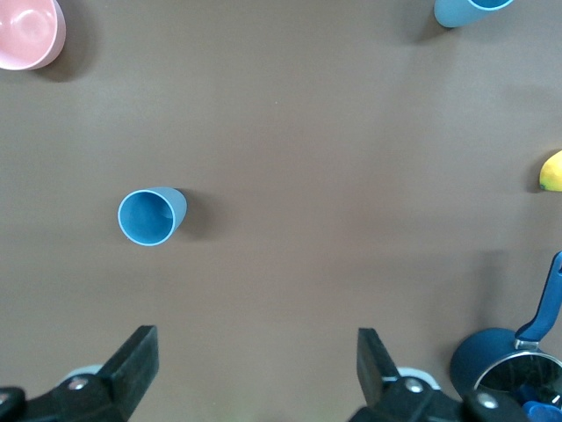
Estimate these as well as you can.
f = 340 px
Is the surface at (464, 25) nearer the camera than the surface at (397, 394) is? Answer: No
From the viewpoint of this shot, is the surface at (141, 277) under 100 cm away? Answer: Yes
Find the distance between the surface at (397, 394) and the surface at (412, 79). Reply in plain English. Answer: approx 52.5 cm
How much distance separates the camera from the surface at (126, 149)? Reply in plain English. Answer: Roughly 54.6 cm.
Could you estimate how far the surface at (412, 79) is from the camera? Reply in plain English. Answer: The depth is 52.5 cm.
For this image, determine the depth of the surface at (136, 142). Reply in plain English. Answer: Looks like 54.4 cm.
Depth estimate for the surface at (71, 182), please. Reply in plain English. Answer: It's 55.6 cm away.
